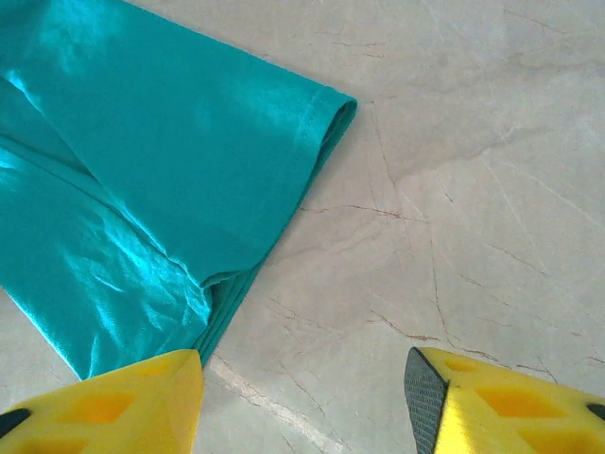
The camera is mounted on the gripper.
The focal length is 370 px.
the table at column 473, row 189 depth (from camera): 15.8 cm
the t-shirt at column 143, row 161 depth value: 22.3 cm
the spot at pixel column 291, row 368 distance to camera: 17.8 cm
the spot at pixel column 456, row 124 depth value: 16.4 cm
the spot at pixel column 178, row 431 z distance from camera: 7.7 cm
